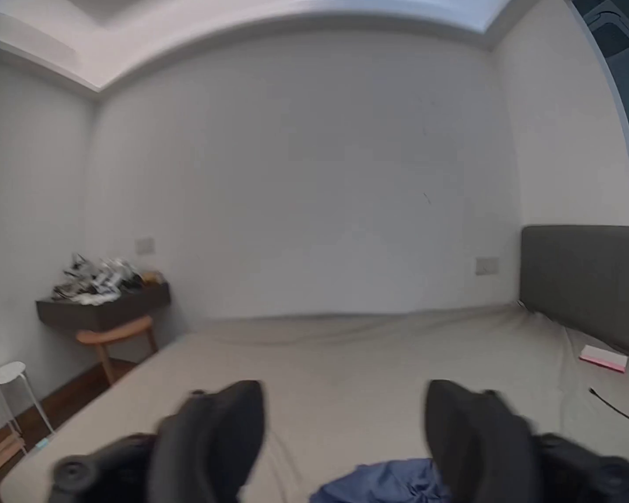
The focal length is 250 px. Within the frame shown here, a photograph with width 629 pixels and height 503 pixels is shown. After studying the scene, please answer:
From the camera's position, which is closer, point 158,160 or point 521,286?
point 521,286

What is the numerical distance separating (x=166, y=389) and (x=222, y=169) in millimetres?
1176

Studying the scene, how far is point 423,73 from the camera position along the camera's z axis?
122.2 centimetres

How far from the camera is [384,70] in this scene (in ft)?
4.094

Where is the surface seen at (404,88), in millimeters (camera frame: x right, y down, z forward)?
(505, -1005, 1246)

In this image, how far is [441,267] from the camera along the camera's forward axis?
1289 mm

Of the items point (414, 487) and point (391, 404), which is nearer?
point (414, 487)

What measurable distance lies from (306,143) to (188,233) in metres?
0.875

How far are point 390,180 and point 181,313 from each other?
4.998ft

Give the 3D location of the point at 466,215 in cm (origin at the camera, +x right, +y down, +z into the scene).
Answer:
(87.5, -22.5, 125.7)

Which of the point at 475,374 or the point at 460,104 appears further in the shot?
the point at 460,104

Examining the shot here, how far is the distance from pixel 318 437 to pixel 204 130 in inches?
65.20

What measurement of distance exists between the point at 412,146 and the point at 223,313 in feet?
4.856

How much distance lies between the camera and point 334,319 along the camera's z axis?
1287 mm

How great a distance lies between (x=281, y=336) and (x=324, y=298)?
359mm

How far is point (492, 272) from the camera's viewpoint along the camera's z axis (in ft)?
4.109

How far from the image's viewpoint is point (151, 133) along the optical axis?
4.620 feet

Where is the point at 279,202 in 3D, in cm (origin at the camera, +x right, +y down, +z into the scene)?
(-19.7, -26.9, 135.9)

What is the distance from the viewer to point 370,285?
1.336m

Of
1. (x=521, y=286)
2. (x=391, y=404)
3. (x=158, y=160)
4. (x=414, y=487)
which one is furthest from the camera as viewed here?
(x=158, y=160)

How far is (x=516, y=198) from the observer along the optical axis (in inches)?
47.56

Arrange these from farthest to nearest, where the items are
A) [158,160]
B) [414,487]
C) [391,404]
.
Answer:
[158,160] → [391,404] → [414,487]

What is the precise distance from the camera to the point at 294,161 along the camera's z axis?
1336 millimetres
